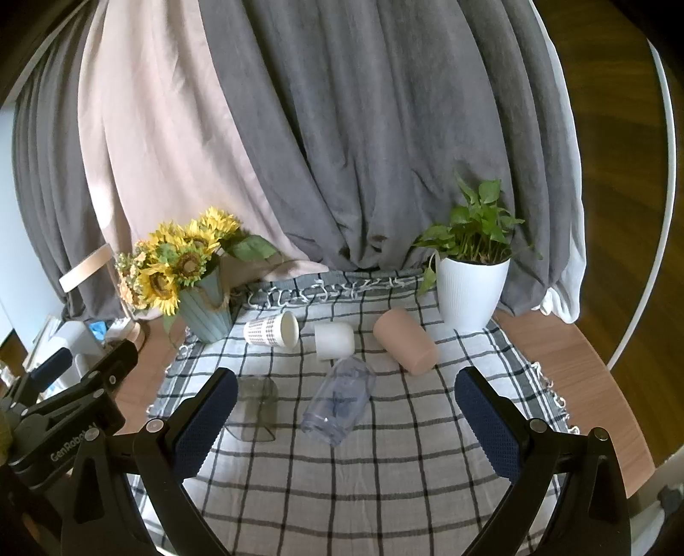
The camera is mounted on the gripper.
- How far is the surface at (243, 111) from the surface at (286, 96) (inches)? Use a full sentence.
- The surface at (243, 111) and the surface at (286, 96) sit about 3.8 in from each other.
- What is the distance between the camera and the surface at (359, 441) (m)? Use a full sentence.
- The surface at (359, 441) lies at roughly 0.328 m from the camera.
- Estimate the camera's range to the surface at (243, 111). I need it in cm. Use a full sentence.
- The z-distance from the camera to the surface at (243, 111) is 42.8 cm.
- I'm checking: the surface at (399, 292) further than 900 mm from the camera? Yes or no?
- No.
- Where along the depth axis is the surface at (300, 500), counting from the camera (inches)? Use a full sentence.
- The depth of the surface at (300, 500) is 10.1 in.
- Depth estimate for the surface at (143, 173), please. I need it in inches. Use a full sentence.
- The range from the camera to the surface at (143, 173) is 17.2 in.
